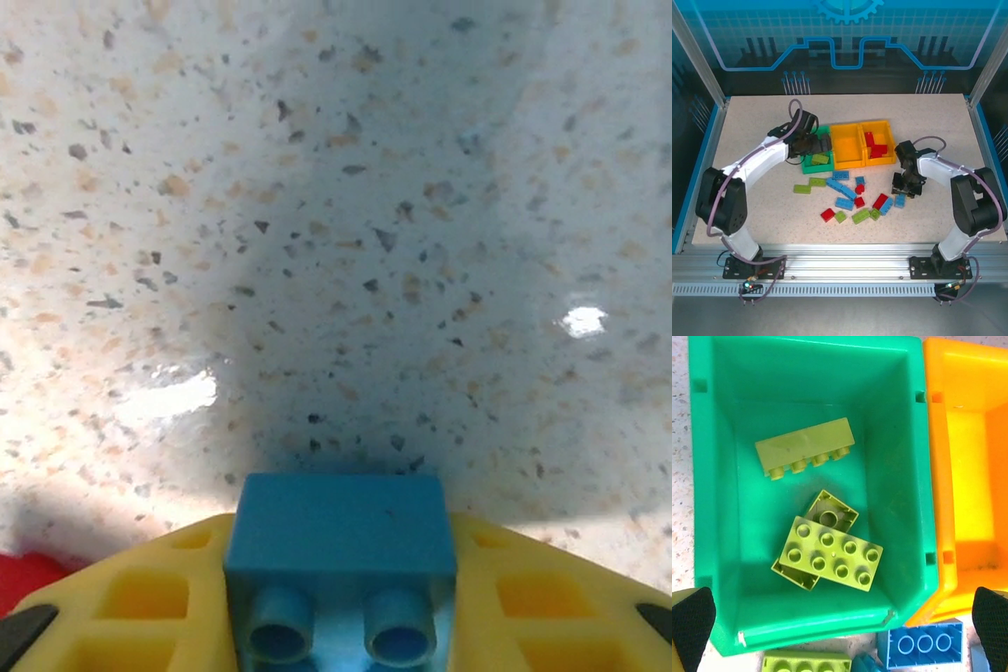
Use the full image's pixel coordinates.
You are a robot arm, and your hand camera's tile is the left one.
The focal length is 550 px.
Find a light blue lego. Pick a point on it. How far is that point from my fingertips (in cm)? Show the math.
Where the fingertips would meet: pixel (343, 545), depth ≈ 9.3 cm
Light blue lego: pixel (340, 539), depth ≈ 7.6 cm
Forward = object depth - fingertip depth = 7.6 - 9.3 = -1.7 cm
Right of the fingertips ≈ -0.1 cm
Down from the fingertips ≈ -0.7 cm
Distance = √(forward² + right² + down²) = √((-1.7)² + (-0.1)² + (-0.7)²) = 1.8 cm
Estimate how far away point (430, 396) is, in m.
0.087
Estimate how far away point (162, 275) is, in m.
0.082
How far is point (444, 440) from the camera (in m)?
0.091
